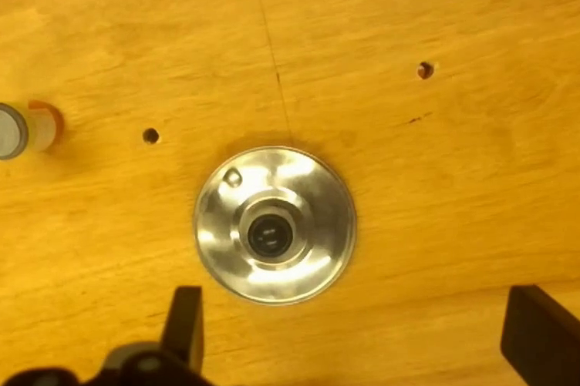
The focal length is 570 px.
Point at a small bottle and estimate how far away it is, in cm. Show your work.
Position in the image: (17, 129)
Edge pixels: (16, 105), (18, 154)
Size in the image = sqrt((18 - 16)**2 + (154 - 105)**2) = 49 px
Actual size ~ 2.4 cm
Depth = focal length * actual size / size in the image = 570 * 2.4 / 49 = 27.9 cm
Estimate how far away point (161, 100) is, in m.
0.327
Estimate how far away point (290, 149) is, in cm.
31.7
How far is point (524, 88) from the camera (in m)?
0.308
